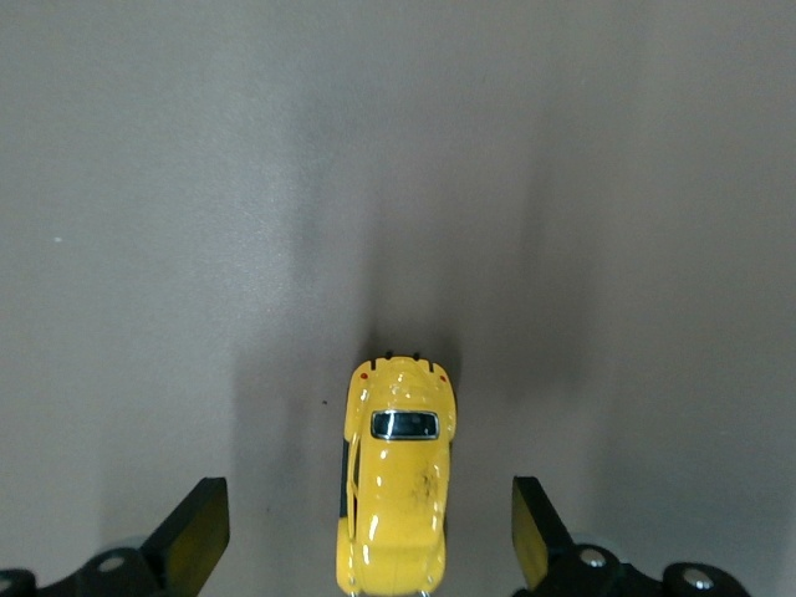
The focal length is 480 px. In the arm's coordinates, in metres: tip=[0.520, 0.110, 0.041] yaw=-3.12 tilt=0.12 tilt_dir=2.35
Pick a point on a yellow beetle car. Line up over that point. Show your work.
Yellow beetle car: pixel (399, 432)
Spot straight below the gripper: (370, 465)
Error right in the picture ~ 0.011 m
Error up in the picture ~ 0.012 m
Picture right, in the arm's axes = (cos(yaw), sin(yaw)) = (cos(-3.12), sin(-3.12)) = (-1.000, -0.022)
Picture up, in the arm's axes = (-sin(yaw), cos(yaw)) = (0.022, -1.000)
Move = error right * picture right + error up * picture up = 0.011 * (-1.000, -0.022) + 0.012 * (0.022, -1.000) = (-0.011, -0.012) m
New position = tip + move = (0.520, 0.110) + (-0.011, -0.012) = (0.509, 0.098) m
Length of the move = sqrt((-0.011)**2 + (-0.012)**2) = 0.016 m
Lined up before moving (within 0.02 m)? 0.016 < 0.02, so yes
